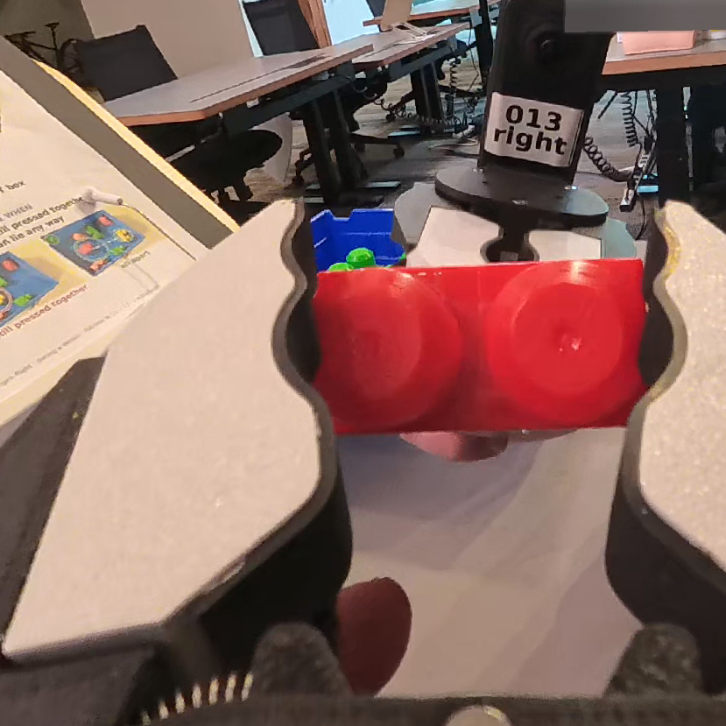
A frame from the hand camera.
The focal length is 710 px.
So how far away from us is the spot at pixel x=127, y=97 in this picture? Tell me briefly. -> 295.1 cm from the camera.
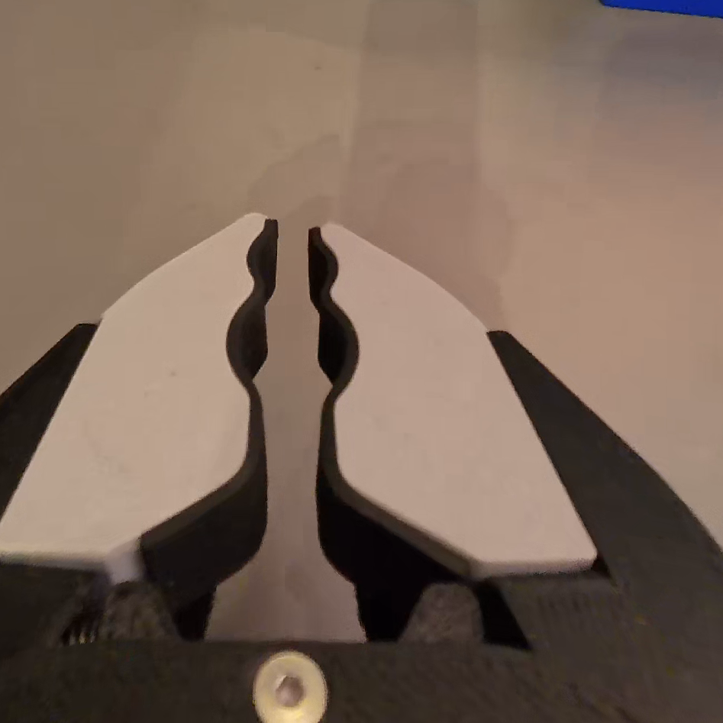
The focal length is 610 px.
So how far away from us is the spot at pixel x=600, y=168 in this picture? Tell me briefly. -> 24.2 cm from the camera.
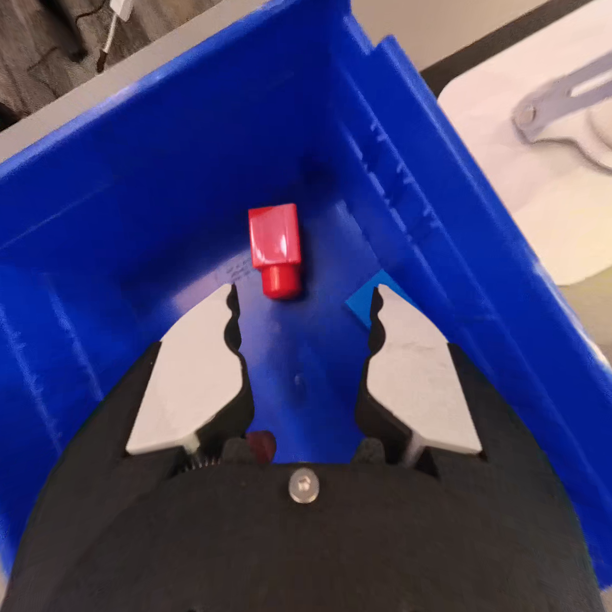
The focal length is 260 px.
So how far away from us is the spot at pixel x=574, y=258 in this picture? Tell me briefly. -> 17.7 cm from the camera.
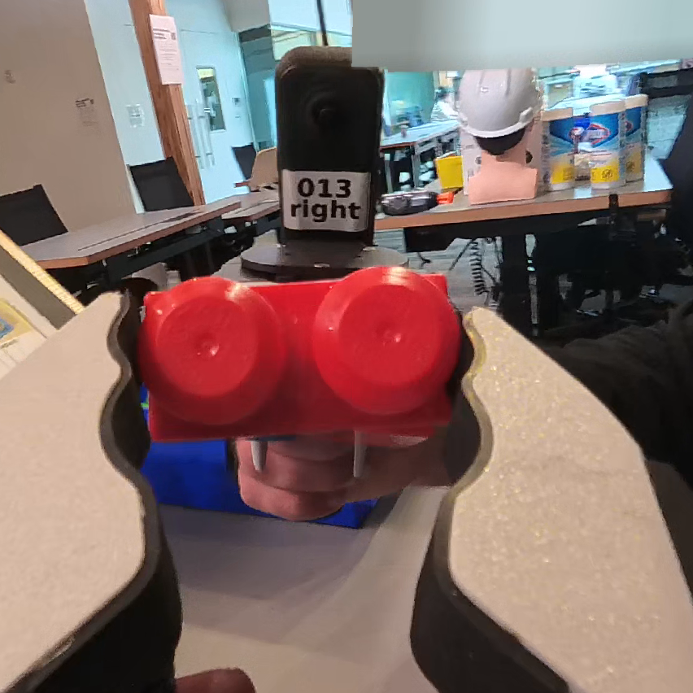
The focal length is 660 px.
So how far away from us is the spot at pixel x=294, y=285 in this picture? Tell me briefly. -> 12.6 cm from the camera.
